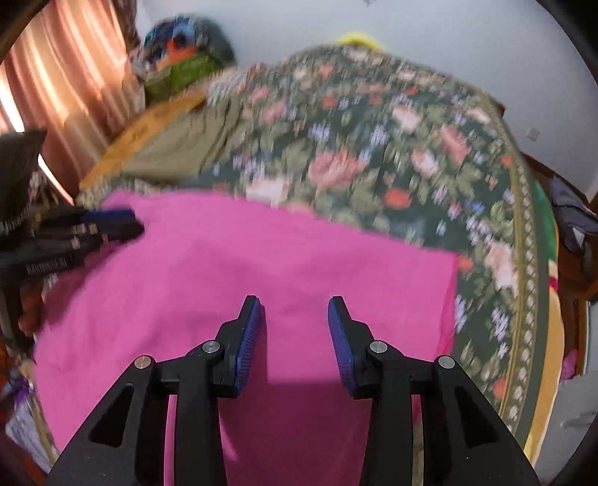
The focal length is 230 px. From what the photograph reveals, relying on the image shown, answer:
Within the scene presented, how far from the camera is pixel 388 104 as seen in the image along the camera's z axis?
242 mm

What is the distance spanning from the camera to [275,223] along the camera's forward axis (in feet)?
0.541

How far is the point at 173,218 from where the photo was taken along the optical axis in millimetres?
173

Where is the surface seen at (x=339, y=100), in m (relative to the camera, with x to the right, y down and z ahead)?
(0.063, -0.199, 0.262)

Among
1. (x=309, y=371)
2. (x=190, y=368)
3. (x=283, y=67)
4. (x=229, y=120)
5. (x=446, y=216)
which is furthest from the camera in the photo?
(x=283, y=67)

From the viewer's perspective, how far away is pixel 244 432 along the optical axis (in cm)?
8.3

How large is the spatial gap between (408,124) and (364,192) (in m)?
0.122

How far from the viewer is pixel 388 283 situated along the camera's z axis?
5.27 inches

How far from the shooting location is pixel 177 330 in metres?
0.114

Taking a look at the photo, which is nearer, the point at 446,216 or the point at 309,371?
the point at 309,371

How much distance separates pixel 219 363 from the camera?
7.1cm

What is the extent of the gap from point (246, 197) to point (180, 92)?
1525mm

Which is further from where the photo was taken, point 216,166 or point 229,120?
point 229,120

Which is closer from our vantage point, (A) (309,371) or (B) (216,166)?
(A) (309,371)

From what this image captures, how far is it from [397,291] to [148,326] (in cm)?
15.3

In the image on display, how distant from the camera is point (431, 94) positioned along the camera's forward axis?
27.7 cm

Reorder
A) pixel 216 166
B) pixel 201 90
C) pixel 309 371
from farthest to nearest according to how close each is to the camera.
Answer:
pixel 201 90 > pixel 216 166 > pixel 309 371

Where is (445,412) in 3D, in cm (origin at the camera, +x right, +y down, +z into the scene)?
(4.4, 4.7, 4.2)

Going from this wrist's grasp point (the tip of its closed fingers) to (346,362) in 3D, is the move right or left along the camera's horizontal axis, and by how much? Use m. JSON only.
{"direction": "right", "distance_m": 0.019}

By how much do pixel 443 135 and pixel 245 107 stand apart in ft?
1.325

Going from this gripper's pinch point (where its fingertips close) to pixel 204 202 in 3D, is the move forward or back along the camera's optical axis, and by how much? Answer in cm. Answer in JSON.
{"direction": "forward", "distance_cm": 5.3}

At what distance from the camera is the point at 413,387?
62 millimetres

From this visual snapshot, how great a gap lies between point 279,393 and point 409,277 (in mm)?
106

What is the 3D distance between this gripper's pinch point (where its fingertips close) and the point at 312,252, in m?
0.039

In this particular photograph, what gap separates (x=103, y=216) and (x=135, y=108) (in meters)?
1.751

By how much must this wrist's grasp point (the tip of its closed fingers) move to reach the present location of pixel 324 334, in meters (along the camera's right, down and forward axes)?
(0.015, 0.008, -0.016)

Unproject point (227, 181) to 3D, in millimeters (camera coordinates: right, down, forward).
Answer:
(-76, -78, 259)
